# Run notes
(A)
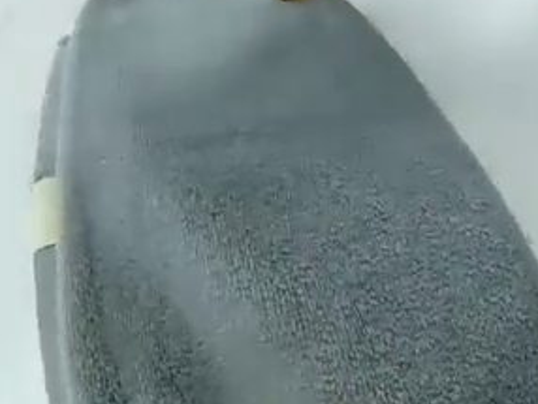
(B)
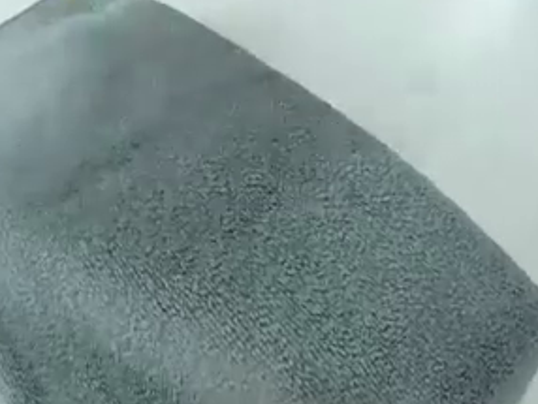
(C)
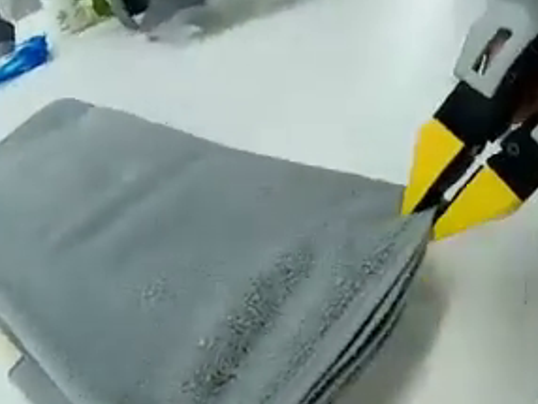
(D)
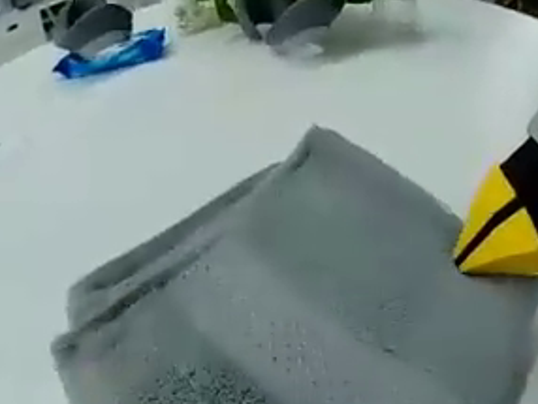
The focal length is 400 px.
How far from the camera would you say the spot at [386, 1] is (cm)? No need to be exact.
65 cm.
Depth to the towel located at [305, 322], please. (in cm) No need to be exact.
I'd say 16 cm.
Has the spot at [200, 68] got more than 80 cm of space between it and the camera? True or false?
false
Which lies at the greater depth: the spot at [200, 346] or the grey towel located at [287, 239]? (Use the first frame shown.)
The grey towel located at [287, 239] is the more distant one.
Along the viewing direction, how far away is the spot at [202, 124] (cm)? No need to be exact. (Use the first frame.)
Roughly 17 cm.
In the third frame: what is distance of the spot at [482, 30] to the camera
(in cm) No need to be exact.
Close to 15 cm.
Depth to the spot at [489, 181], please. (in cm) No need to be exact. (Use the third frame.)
Looks like 15 cm.
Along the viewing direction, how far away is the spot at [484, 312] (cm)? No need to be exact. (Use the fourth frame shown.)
I'd say 16 cm.
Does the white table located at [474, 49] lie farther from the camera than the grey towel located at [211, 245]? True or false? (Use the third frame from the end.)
true
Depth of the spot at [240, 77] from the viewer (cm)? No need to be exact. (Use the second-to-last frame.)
Close to 40 cm.
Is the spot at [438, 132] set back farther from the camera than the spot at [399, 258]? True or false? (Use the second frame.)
true
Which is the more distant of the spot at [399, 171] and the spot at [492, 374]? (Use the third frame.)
That's the spot at [399, 171].
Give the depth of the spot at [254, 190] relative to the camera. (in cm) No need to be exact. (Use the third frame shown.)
I'd say 24 cm.
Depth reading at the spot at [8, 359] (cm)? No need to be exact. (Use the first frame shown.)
The depth is 13 cm.
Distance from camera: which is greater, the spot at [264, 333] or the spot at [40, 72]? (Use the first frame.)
The spot at [40, 72] is farther.
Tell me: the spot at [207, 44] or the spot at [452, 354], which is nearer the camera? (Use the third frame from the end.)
The spot at [452, 354] is the nearer one.
